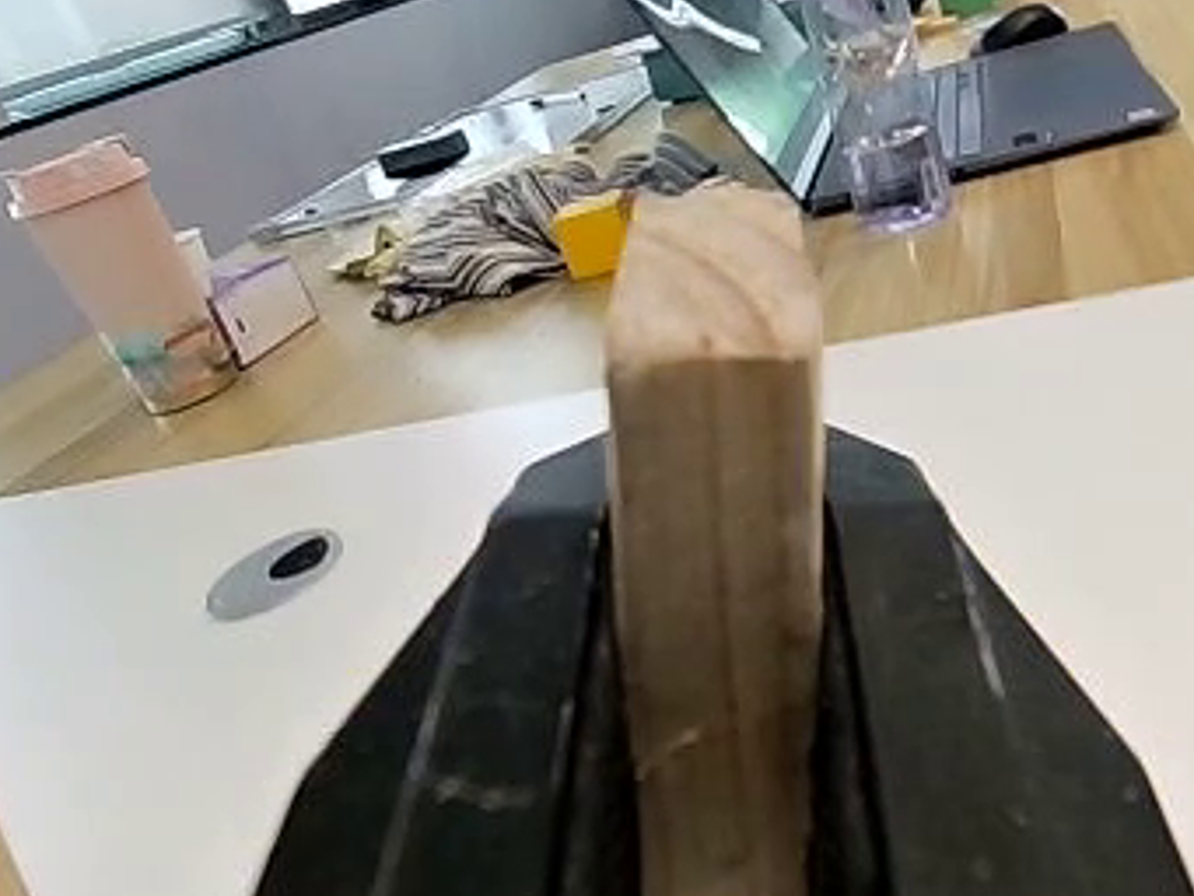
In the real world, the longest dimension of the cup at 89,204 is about 18 cm.
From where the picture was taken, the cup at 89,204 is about 70 cm away.
